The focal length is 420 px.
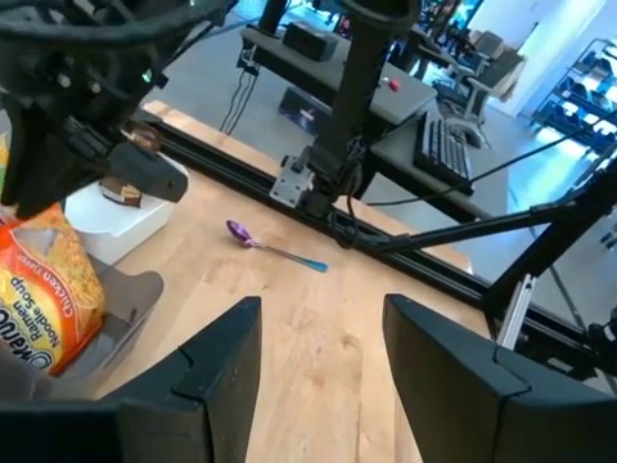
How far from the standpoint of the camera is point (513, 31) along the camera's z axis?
185.49 inches

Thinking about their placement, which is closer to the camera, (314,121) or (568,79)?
(314,121)

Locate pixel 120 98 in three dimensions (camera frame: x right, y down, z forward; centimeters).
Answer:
(-12.4, -8.7, 26.5)

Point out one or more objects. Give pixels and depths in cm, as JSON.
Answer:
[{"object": "grey plastic bin", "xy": [117, 315], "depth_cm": 42.5}]

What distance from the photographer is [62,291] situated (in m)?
0.347

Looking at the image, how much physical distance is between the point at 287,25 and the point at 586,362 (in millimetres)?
993

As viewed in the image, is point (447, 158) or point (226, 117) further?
point (226, 117)

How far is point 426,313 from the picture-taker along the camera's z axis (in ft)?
0.308

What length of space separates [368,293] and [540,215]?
0.289m

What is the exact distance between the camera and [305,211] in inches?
28.69

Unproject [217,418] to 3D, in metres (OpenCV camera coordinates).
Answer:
(-0.014, 0.028, 0.062)

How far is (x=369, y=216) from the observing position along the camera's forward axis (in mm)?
835

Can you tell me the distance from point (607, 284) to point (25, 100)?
431.1 cm

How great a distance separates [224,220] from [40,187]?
0.366 m

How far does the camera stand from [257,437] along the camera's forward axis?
1.313ft

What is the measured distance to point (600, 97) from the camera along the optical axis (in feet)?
15.661

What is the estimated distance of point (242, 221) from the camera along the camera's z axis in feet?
2.159
